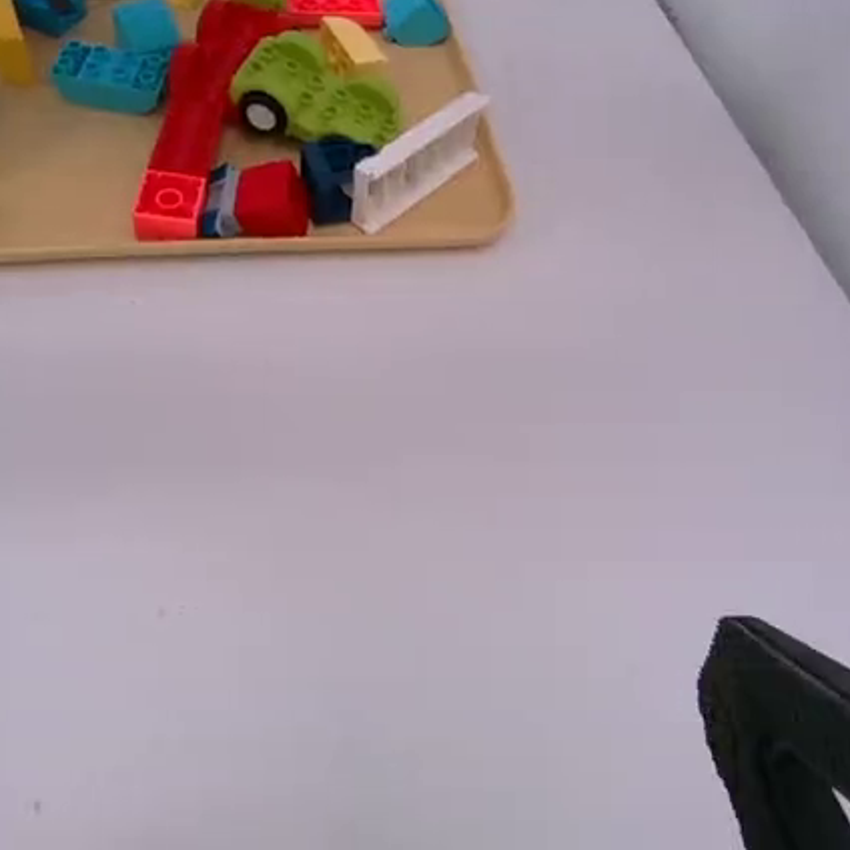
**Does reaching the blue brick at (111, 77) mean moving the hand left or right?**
Left

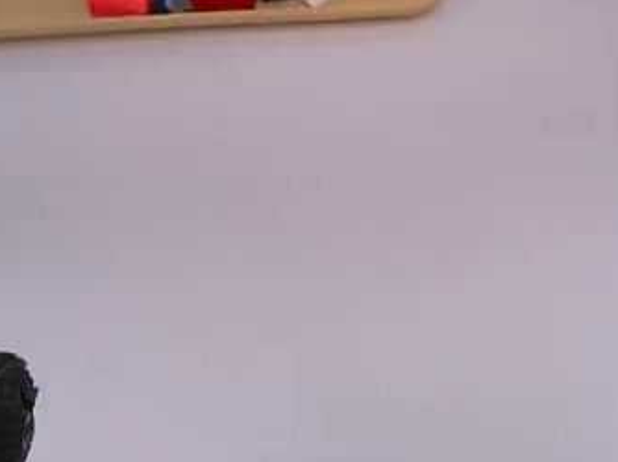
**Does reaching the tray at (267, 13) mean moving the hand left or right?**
Left

